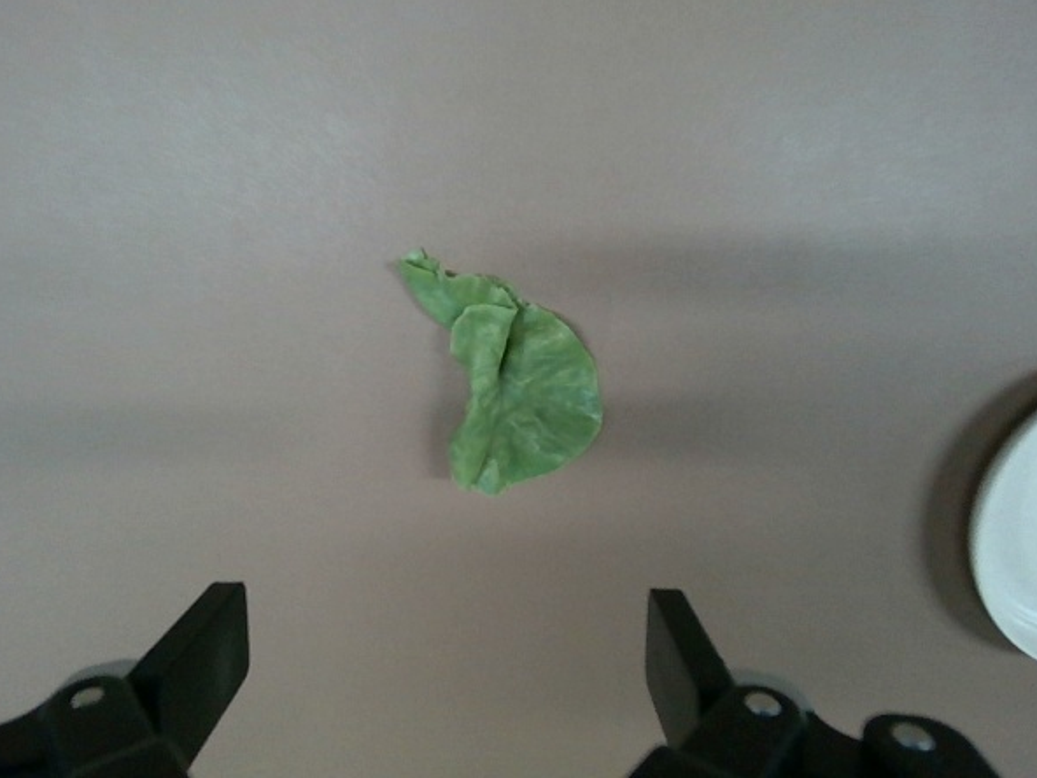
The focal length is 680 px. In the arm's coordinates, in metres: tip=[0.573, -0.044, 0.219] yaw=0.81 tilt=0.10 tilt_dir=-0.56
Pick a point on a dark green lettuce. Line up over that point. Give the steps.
Dark green lettuce: at (512, 382)
Where the gripper would land: (464, 403)
Offset right in the picture ~ 0.027 m
Offset up in the picture ~ 0.011 m
Picture right, in the arm's axes = (cos(yaw), sin(yaw)) = (cos(0.81), sin(0.81)) = (0.689, 0.724)
Picture up, in the arm's axes = (-sin(yaw), cos(yaw)) = (-0.724, 0.689)
Move = offset right * picture right + offset up * picture up = 0.027 * (0.689, 0.724) + 0.011 * (-0.724, 0.689) = (0.011, 0.027) m
New position = tip + move = (0.573, -0.044) + (0.011, 0.027) = (0.584, -0.017) m
Length of the move = sqrt(0.011**2 + 0.027**2) = 0.029 m
Lined up to begin with (within 0.02 m)? 0.029 >= 0.02, so no
